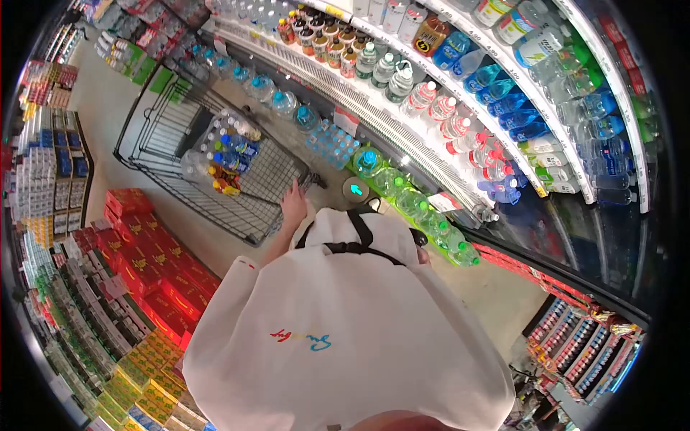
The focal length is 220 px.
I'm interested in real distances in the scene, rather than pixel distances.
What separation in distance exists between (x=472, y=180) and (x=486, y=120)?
0.446m

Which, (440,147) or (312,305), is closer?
(312,305)

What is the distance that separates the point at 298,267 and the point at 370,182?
1.113m

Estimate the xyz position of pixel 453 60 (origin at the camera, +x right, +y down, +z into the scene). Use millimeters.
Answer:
(405, -481, 550)

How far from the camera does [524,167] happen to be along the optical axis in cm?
67.1

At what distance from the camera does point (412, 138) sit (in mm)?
1084

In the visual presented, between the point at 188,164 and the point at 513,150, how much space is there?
1.383m

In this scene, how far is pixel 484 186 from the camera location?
1.001 m

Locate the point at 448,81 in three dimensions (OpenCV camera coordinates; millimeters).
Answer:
(428, -452, 653)

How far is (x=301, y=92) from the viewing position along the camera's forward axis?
1248mm

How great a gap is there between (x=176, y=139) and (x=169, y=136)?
0.044 metres

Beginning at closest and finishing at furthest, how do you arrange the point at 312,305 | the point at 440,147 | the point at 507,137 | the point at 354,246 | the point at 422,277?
the point at 312,305, the point at 422,277, the point at 354,246, the point at 507,137, the point at 440,147

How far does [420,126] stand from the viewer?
1025mm

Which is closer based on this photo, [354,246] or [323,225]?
[354,246]

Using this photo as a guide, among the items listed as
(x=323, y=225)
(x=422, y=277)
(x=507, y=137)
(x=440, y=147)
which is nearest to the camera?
(x=422, y=277)

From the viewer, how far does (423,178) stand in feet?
3.875

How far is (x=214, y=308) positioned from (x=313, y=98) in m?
1.241

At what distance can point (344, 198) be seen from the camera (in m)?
1.491

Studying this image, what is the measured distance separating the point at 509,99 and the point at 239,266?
901 mm

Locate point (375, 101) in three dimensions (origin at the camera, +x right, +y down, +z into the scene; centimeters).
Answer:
(21.3, -52.2, 103.6)

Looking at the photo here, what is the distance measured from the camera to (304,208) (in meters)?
0.663

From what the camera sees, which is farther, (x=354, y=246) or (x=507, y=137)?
(x=507, y=137)

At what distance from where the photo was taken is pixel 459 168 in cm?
102.4
